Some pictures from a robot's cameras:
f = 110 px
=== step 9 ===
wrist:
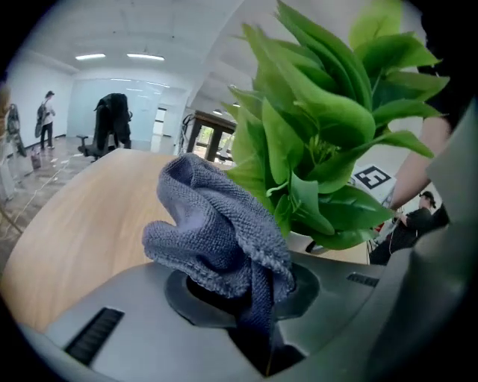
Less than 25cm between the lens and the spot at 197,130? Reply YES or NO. NO
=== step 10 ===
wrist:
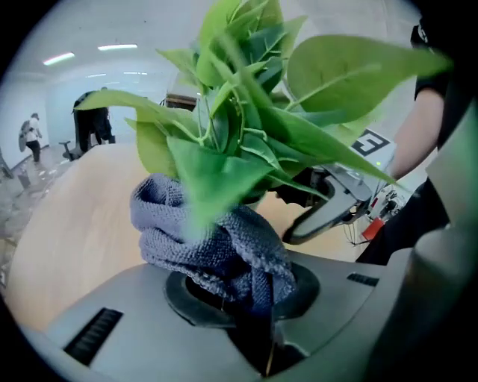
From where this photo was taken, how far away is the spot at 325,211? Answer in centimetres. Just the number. 10.1
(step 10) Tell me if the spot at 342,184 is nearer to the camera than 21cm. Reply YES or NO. YES
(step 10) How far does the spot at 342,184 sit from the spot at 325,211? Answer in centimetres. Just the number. 5.1
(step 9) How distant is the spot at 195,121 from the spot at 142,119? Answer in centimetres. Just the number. 458.1
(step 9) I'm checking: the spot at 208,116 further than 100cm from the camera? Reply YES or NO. NO
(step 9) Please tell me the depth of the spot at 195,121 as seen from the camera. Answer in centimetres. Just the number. 58.4
